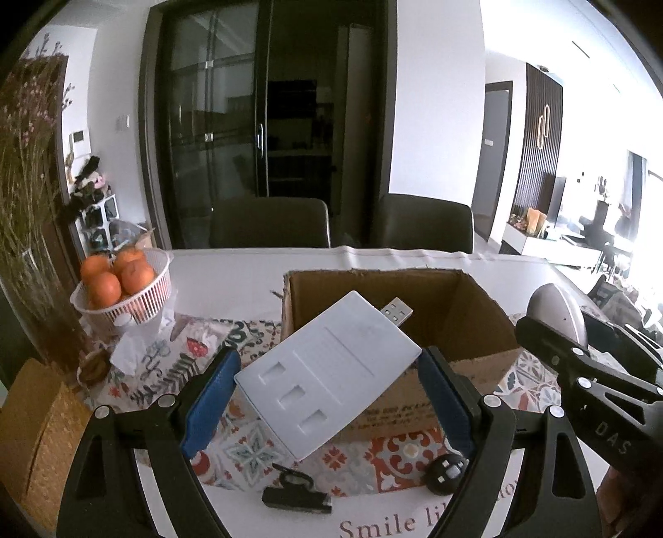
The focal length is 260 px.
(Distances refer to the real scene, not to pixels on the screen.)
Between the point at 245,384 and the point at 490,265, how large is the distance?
77.1 centimetres

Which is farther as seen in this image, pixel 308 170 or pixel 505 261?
pixel 308 170

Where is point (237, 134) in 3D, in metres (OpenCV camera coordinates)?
(-0.555, -0.893, 1.289)

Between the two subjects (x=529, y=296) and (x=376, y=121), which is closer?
(x=529, y=296)

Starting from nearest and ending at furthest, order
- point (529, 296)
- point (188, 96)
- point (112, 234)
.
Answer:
point (529, 296) → point (188, 96) → point (112, 234)

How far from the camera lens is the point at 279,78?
117.6 centimetres

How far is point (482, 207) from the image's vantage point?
10.126 ft

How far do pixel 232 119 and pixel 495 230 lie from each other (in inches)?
117.16

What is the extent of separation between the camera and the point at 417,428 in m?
0.26

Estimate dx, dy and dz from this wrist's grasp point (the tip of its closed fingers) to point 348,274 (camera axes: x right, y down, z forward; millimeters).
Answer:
(23, -43, 164)

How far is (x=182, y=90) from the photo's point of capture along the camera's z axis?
3.493 ft

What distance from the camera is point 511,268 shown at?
2.120 ft

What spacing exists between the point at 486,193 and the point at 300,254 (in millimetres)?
3442

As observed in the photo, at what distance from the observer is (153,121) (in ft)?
3.65

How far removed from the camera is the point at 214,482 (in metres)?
0.20

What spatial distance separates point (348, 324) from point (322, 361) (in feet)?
0.07

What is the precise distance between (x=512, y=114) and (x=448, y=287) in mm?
3072

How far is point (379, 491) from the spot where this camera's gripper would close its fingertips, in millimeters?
219

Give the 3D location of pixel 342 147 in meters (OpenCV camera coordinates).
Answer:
(0.089, -0.868, 1.485)

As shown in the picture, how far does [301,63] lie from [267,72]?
236 millimetres

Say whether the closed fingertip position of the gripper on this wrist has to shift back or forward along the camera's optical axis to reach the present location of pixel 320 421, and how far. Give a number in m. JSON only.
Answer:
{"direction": "back", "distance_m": 0.041}

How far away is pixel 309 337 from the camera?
0.11 meters

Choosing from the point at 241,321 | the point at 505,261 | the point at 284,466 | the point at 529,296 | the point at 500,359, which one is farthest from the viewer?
the point at 505,261

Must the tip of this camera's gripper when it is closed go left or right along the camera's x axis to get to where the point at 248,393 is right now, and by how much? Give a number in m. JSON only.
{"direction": "left", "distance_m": 0.034}

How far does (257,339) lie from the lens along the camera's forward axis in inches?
15.96

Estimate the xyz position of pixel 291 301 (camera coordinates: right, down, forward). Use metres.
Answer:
(-0.045, 0.024, 0.303)

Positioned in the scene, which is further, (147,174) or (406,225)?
(147,174)
